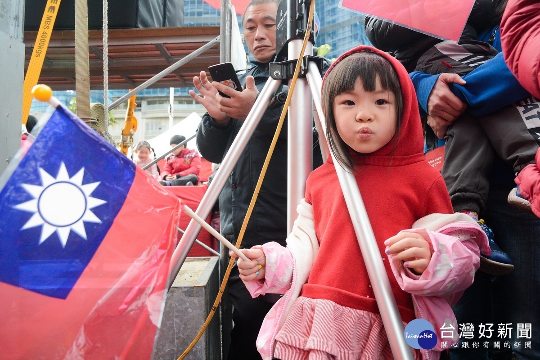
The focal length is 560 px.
### Depth estimate for the sneaker at column 496, row 256, please. (in m) Roughly is fine.
1.4

### Depth estimate for the smartphone at column 225, row 76, please. (in m) Roughly is fine.
1.7

### Depth estimate for the red hood, please. (in m) Roughly is fine.
1.3

### Depth estimate for the black puffy jacket at column 250, row 172, please. (in m) Roughly is fine.
1.8

### Depth estimate for the spot at column 29, row 173, please. (in m) Roughly is fine.
1.1

